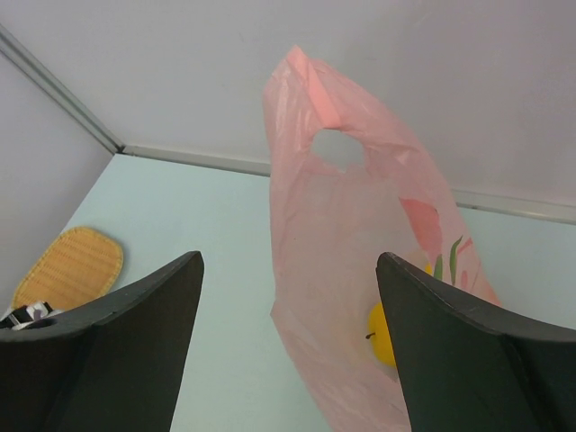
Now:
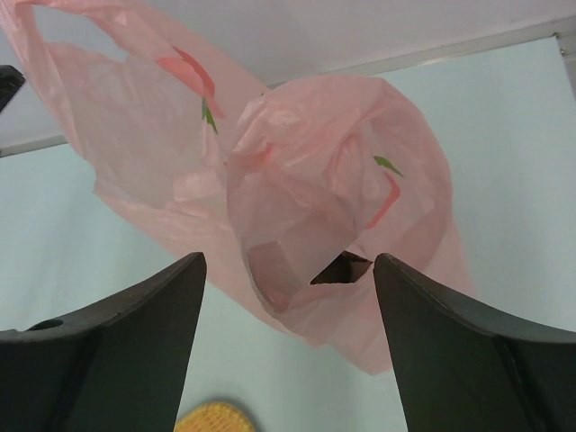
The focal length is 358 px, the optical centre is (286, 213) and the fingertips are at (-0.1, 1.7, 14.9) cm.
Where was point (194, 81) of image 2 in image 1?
[429, 230]
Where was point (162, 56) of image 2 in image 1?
[413, 197]
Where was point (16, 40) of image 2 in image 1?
[295, 159]
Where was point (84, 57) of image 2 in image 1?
[321, 169]
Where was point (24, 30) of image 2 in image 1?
[307, 151]
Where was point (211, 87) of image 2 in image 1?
[441, 242]
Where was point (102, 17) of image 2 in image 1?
[383, 151]
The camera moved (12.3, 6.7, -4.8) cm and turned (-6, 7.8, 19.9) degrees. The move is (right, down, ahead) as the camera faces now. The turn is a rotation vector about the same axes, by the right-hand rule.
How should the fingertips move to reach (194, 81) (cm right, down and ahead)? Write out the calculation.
Same point in image 1: (429, 230)
Lens distortion: small
Corrected for the turn = (429, 230) rotated by (6, -7.8, -19.9) degrees = (368, 153)
Disparity in x = 368 - 194 = 174 px
Pixels from centre = 368 - 286 = 82 px
Depth = (focal length × move right - pixels from centre × move ahead) / disparity = (358 × 12.3 - 82 × (-4.8)) / 174 = (4403.4 - (-393.6)) / 174 = 4797 / 174 = 27.6 cm
Right of the camera = (x - centre x) × depth / focal length = (194 - 286) × 27.6 / 358 = -7.1 cm
Down from the camera = (y - centre y) × depth / focal length = (81 - 213) × 27.6 / 358 = -10.2 cm
Offset = (right, down, depth) - fingertips = (-7.1, -10.2, 27.6) - (-0.1, 1.7, 14.9) = (-7.0, -11.9, 12.7) cm
Between the fingers? no
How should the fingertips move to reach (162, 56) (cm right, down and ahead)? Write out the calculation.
Same point in image 1: (413, 197)
Lens distortion: small
Corrected for the turn = (413, 197) rotated by (6, -7.8, -19.9) degrees = (344, 128)
Disparity in x = 344 - 162 = 182 px
Pixels from centre = 344 - 286 = 58 px
Depth = (focal length × move right - pixels from centre × move ahead) / disparity = (358 × 12.3 - 58 × (-4.8)) / 182 = (4403.4 - (-278.4)) / 182 = 4681.8 / 182 = 25.7 cm
Right of the camera = (x - centre x) × depth / focal length = (162 - 286) × 25.7 / 358 = -8.9 cm
Down from the camera = (y - centre y) × depth / focal length = (56 - 213) × 25.7 / 358 = -11.3 cm
Offset = (right, down, depth) - fingertips = (-8.9, -11.3, 25.7) - (-0.1, 1.7, 14.9) = (-8.8, -13.0, 10.8) cm
Between the fingers? no
